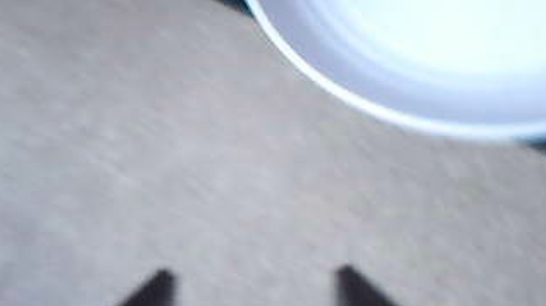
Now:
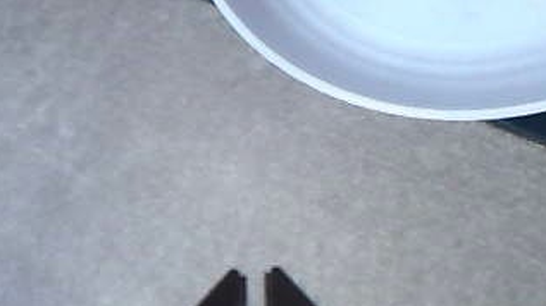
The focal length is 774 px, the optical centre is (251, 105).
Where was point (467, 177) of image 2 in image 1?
[490, 188]
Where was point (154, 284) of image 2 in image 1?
[191, 279]
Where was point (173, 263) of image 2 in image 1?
[210, 261]
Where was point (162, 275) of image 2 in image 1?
[200, 271]
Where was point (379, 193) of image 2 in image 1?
[407, 200]
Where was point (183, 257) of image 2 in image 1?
[220, 254]
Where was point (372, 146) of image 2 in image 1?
[401, 157]
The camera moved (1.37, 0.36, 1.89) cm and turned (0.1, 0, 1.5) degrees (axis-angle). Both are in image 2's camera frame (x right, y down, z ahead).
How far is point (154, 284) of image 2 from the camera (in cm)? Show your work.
In image 1: (191, 279)
Lens distortion: small
Corrected for the turn = (191, 279) rotated by (-0.1, 0, -1.5) degrees = (196, 282)
Parallax in x = 196 - 154 = 42 px
Pixels from centre = 196 - 251 = -55 px
Depth = (focal length * move right - pixels from centre * move ahead) / parallax = (774 * 1.37 - (-55) * 1.89) / 42 = (1060.38 - (-103.95)) / 42 = 1164.33 / 42 = 27.7 cm
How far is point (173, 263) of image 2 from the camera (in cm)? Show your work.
In image 1: (210, 261)
Lens distortion: small
Corrected for the turn = (210, 261) rotated by (-0.1, 0, -1.5) degrees = (214, 263)
Parallax in x = 214 - 173 = 41 px
Pixels from centre = 214 - 251 = -37 px
Depth = (focal length * move right - pixels from centre * move ahead) / parallax = (774 * 1.37 - (-37) * 1.89) / 41 = (1060.38 - (-69.93)) / 41 = 1130.31 / 41 = 27.6 cm
